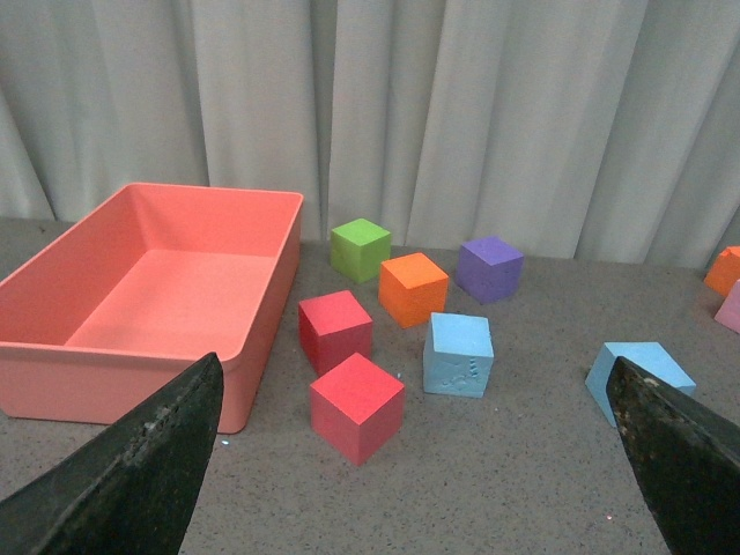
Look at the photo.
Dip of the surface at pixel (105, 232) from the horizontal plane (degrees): 87
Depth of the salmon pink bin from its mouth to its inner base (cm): 10
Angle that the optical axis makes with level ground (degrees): 32
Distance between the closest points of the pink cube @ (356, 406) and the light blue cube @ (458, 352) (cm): 6
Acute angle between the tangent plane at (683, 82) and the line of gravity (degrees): 0
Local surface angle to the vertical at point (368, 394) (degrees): 88
